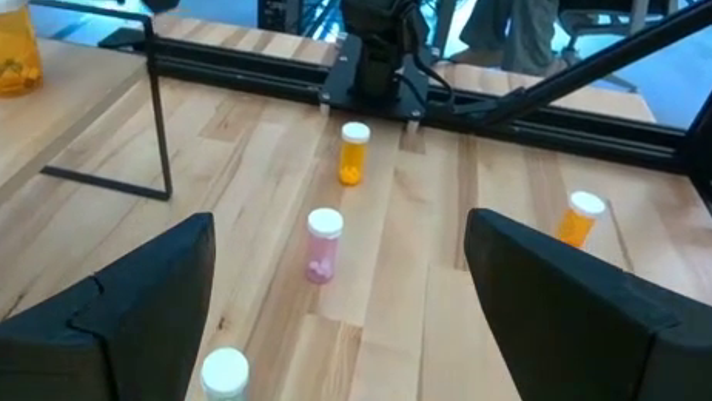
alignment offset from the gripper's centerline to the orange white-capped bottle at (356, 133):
0.05 m to the right / 0.10 m down
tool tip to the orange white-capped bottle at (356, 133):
0.38 m
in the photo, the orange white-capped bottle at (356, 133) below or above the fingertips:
above
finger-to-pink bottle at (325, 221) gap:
0.27 m
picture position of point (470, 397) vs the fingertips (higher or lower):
lower
